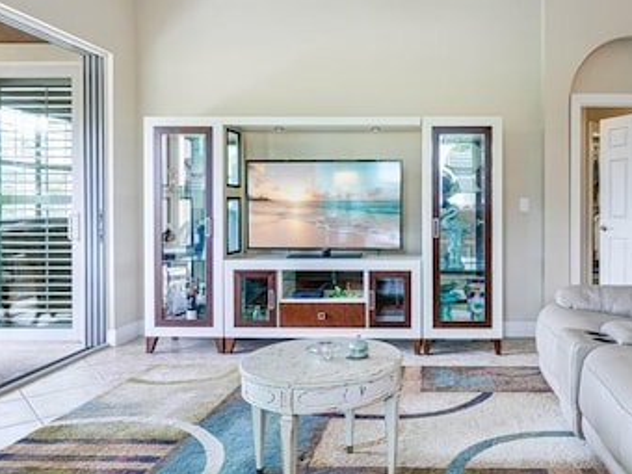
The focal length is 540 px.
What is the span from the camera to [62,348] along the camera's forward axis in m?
4.58

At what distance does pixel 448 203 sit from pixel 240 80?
2053mm

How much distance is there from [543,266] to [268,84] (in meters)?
2.74

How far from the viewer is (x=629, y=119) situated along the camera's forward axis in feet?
14.6

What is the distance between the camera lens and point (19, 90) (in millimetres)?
4847

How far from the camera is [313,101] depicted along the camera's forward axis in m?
4.59

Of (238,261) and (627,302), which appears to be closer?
(627,302)

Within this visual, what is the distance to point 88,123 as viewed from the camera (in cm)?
454

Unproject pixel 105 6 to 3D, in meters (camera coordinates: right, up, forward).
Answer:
(-1.56, 1.76, 4.40)

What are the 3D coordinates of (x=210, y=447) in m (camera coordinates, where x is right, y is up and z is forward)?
(-0.46, -0.97, 2.67)

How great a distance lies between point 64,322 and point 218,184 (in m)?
1.77

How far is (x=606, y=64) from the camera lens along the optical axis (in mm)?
4116

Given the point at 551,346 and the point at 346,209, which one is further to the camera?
the point at 346,209

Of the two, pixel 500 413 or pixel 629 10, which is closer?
pixel 500 413

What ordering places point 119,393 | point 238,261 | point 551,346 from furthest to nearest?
point 238,261 → point 119,393 → point 551,346

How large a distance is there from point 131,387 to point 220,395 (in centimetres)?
61

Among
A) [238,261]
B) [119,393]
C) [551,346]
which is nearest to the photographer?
[551,346]

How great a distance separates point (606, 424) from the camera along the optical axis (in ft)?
6.17

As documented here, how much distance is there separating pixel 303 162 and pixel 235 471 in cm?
260

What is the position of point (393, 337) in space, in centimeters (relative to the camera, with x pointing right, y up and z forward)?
(60, -75, 410)

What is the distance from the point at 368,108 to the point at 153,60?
186 centimetres

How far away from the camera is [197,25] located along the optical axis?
15.5ft

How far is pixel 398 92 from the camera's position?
4.45 meters
